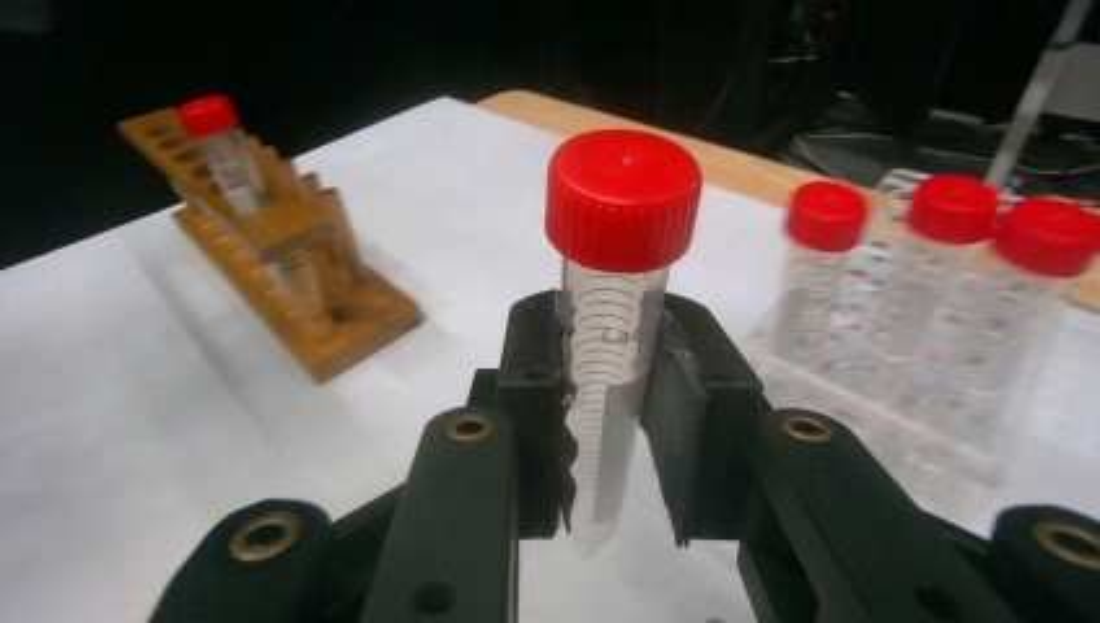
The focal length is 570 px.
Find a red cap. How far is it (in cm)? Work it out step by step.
Position in the image: (623, 188)
Edge pixels: (549, 196), (697, 205)
Apparent size = sqrt((697 - 549)**2 + (205 - 196)**2) = 148 px
Physical size ~ 1.6 cm
Depth = focal length * physical size / apparent size = 570 * 1.6 / 148 = 6.2 cm
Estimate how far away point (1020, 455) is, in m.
0.229
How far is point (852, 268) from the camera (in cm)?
22.3
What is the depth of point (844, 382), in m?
0.176
